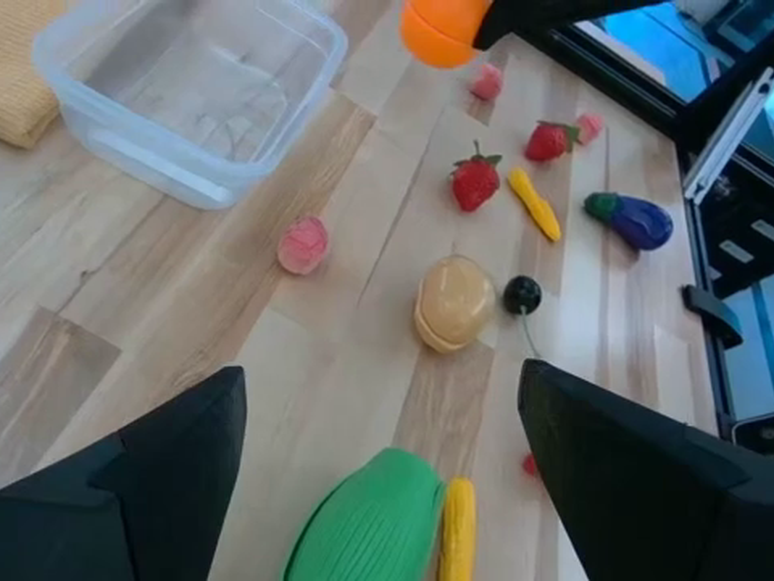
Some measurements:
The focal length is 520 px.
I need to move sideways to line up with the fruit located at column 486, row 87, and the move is 12.8 cm to the right.
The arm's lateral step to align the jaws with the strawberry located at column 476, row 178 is 9.0 cm to the right.
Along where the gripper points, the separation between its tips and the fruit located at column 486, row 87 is 41.4 cm.
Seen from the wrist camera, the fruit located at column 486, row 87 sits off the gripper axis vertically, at 7.2 cm up.
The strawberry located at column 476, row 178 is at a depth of 36.7 cm.
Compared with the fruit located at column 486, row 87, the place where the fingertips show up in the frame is lower.
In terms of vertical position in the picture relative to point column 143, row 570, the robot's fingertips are further up.
